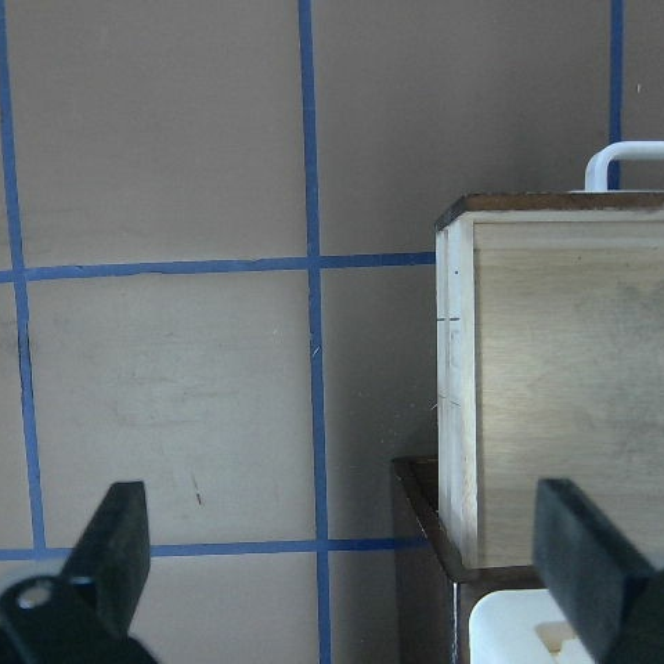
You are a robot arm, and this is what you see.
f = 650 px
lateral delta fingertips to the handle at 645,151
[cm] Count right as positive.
18.4
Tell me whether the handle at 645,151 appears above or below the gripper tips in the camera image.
above
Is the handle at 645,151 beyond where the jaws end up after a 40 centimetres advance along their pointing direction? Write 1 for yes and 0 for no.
0
